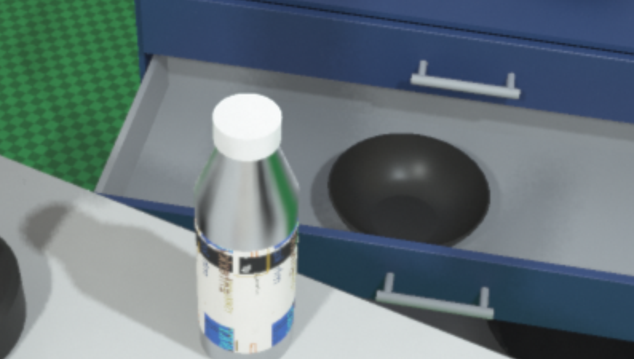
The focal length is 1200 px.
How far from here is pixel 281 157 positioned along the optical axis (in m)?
0.542

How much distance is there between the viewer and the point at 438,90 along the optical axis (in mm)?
1352

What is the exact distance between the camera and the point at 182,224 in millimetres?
1236

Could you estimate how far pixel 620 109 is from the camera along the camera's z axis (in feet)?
4.351

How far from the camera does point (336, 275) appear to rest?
4.103 ft

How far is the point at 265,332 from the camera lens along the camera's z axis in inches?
23.54

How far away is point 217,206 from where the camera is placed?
0.540m

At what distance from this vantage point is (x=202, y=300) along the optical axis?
1.956 ft

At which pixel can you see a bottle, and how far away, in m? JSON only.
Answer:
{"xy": [246, 236], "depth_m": 0.544}
